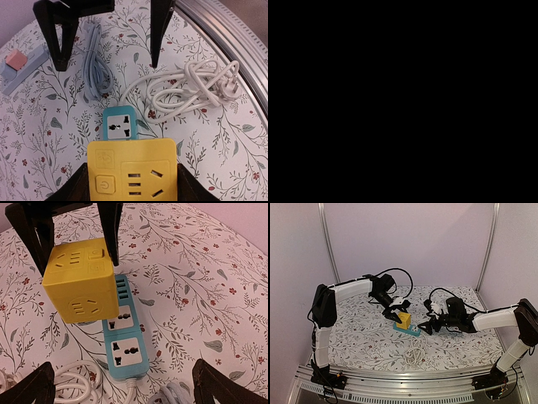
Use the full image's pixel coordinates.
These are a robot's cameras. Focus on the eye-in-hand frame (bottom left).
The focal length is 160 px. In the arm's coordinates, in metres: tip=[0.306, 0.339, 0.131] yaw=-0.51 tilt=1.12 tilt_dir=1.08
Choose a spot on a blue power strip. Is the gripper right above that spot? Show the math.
Blue power strip: at (123, 339)
Where the gripper would land: (127, 386)
Error right in the picture: about -0.003 m
Error up in the picture: about 0.058 m
Picture right, in the arm's axes = (cos(yaw), sin(yaw)) = (cos(-0.51), sin(-0.51)) = (0.873, -0.488)
Picture up, in the arm's axes = (-sin(yaw), cos(yaw)) = (0.488, 0.873)
Move = error right * picture right + error up * picture up = -0.003 * (0.873, -0.488) + 0.058 * (0.488, 0.873) = (0.026, 0.052) m
Target = tip + move = (0.306, 0.339) + (0.026, 0.052) = (0.332, 0.391) m
Length of the move = sqrt(0.026^2 + 0.052^2) = 0.058 m
Lined up (within 0.02 m)? 0.058 >= 0.02, so no
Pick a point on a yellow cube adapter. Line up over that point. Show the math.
Yellow cube adapter: at (80, 284)
Where the gripper would land: (127, 386)
Error right in the picture: about -0.031 m
Error up in the picture: about 0.062 m
Picture right, in the arm's axes = (cos(yaw), sin(yaw)) = (cos(-0.51), sin(-0.51)) = (0.873, -0.488)
Picture up, in the arm's axes = (-sin(yaw), cos(yaw)) = (0.488, 0.873)
Move = error right * picture right + error up * picture up = -0.031 * (0.873, -0.488) + 0.062 * (0.488, 0.873) = (0.003, 0.069) m
Target = tip + move = (0.306, 0.339) + (0.003, 0.069) = (0.309, 0.408) m
Length of the move = sqrt(0.003^2 + 0.069^2) = 0.069 m
Lined up before the move (within 0.02 m)? 0.069 >= 0.02, so no
